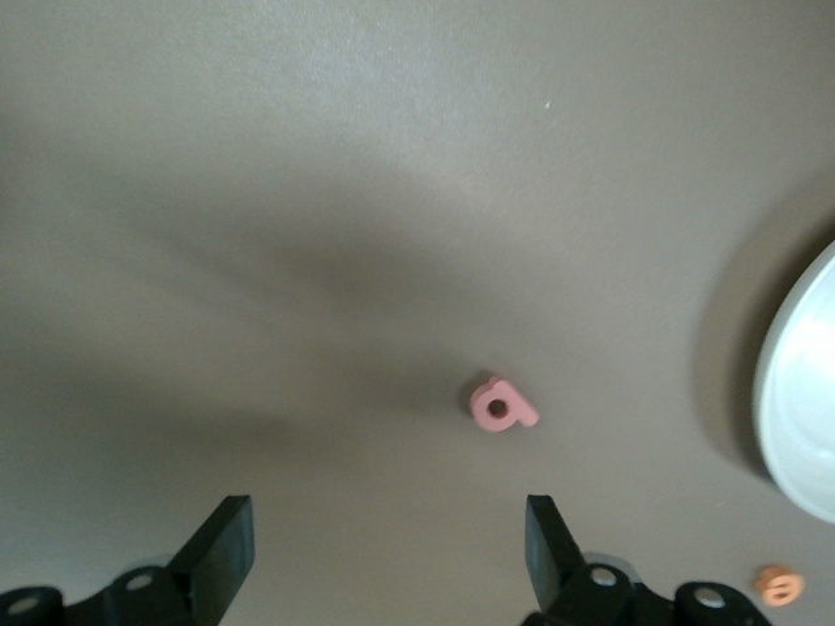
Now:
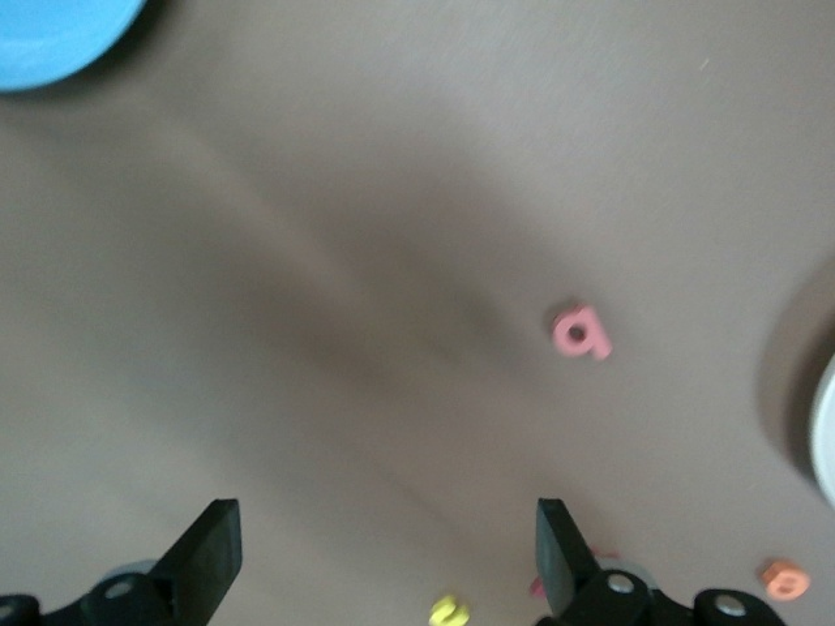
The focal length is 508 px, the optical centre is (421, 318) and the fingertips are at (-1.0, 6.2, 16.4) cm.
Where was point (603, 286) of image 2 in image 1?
[511, 352]
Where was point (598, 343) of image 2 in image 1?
[523, 412]
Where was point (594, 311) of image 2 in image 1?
[510, 382]
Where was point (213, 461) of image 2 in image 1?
out of view
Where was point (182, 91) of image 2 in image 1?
out of view
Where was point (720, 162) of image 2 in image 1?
[593, 198]
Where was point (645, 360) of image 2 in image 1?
[576, 414]
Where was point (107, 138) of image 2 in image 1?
out of view
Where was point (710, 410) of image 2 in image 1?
[656, 443]
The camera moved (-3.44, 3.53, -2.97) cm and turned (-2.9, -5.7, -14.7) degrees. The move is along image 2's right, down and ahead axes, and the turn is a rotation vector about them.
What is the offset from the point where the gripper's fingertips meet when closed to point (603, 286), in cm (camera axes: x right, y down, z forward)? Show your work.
Same point in image 1: (511, 352)
Lens distortion: small
With the camera's turn undone = (511, 352) rotated by (2.9, 5.7, 14.7) degrees = (555, 356)
Parallax in y = 356 - 286 = 70 px
Pixels from centre = 356 - 318 = 38 px
Depth = (focal length * move down - pixels from centre * move ahead) / parallax = (508 * 3.53 - 38 * (-2.97)) / 70 = (1793.24 - (-112.86)) / 70 = 1906.1 / 70 = 27.2 cm
Right of the camera = (x - centre x) * depth / focal length = (603 - 421) * 27.2 / 508 = 9.7 cm
Down from the camera = (y - centre y) * depth / focal length = (286 - 318) * 27.2 / 508 = -1.7 cm
From the fingertips = (right, down, depth) - fingertips = (9.7, -1.7, 27.2) - (-1.0, 6.2, 16.4) = (10.7, -7.9, 10.8) cm
Between the fingers? no
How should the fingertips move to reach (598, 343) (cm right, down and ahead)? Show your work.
Same point in image 1: (523, 412)
Lens distortion: small
With the camera's turn undone = (523, 412) rotated by (2.9, 5.7, 14.7) degrees = (550, 417)
Parallax in y = 417 - 343 = 74 px
Pixels from centre = 417 - 318 = 99 px
Depth = (focal length * move down - pixels from centre * move ahead) / parallax = (508 * 3.53 - 99 * (-2.97)) / 74 = (1793.24 - (-294.03)) / 74 = 2087.27 / 74 = 28.2 cm
Right of the camera = (x - centre x) * depth / focal length = (598 - 421) * 28.2 / 508 = 9.8 cm
Down from the camera = (y - centre y) * depth / focal length = (343 - 318) * 28.2 / 508 = 1.4 cm
From the fingertips = (right, down, depth) - fingertips = (9.8, 1.4, 28.2) - (-1.0, 6.2, 16.4) = (10.8, -4.8, 11.8) cm
Between the fingers? no
